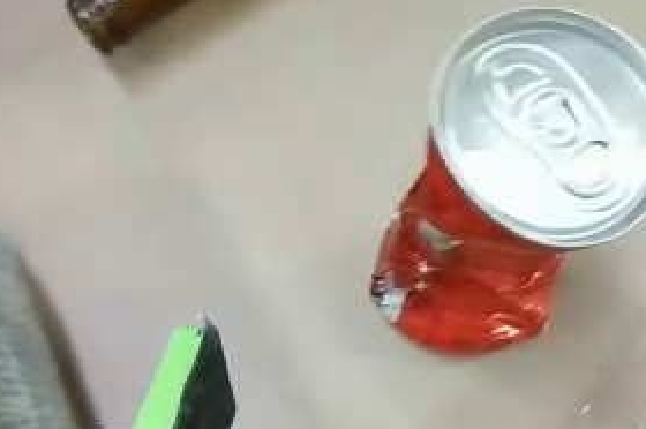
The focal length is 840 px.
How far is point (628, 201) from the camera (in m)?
0.164
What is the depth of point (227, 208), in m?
0.285
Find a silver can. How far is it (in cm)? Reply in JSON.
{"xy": [552, 109], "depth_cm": 16.8}
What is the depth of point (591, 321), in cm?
26.7
